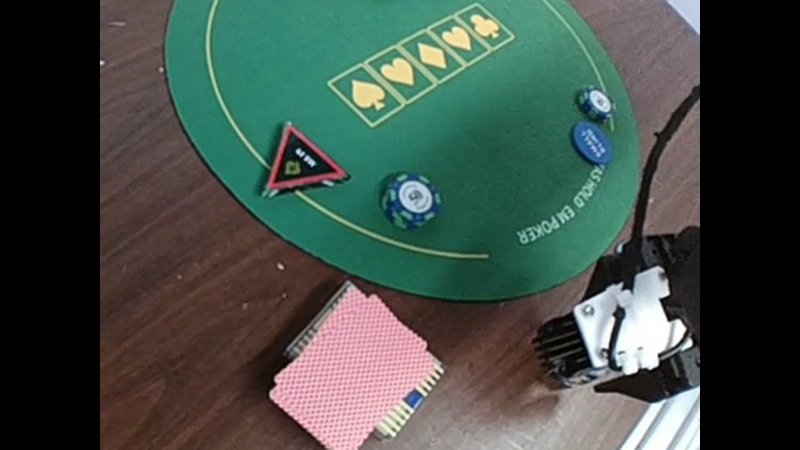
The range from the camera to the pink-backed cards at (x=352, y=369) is 34.2 cm.
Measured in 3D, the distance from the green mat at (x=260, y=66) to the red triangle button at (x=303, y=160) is 10.5 cm.
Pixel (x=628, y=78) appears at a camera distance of 63.2 cm.
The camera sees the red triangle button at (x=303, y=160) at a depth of 42.1 cm.
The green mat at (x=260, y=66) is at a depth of 45.9 cm.
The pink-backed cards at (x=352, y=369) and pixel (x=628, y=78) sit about 50.1 cm from each other.
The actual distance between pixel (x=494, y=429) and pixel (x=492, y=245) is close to 14.7 cm.
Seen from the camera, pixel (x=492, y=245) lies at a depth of 45.7 cm.
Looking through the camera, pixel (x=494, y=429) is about 39.3 cm away.
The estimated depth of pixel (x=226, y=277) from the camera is 37.5 cm.
